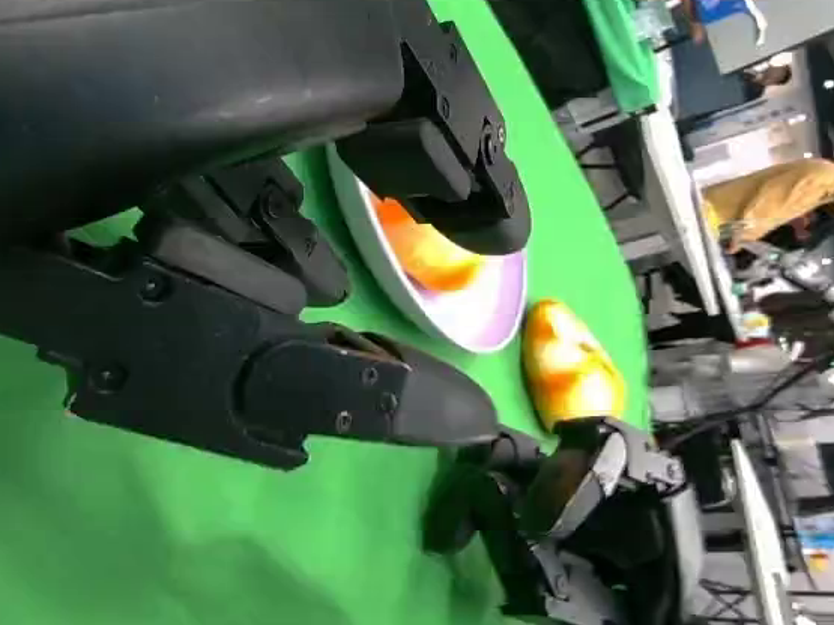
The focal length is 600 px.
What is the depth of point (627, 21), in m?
0.92
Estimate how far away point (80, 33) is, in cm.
5.5
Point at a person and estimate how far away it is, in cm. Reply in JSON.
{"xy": [789, 190], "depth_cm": 274.5}
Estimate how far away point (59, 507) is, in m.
0.14
